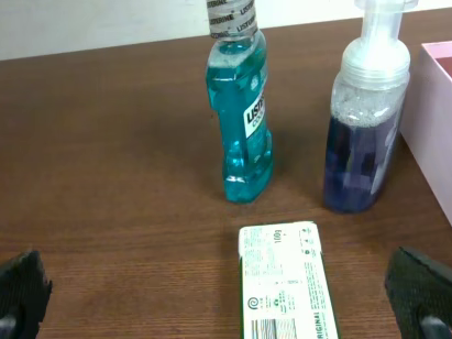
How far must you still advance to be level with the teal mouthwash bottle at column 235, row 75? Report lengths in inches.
about 6.3 inches
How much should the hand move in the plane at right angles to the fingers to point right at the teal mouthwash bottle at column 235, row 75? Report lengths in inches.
right 0.4 inches, then up 0.3 inches
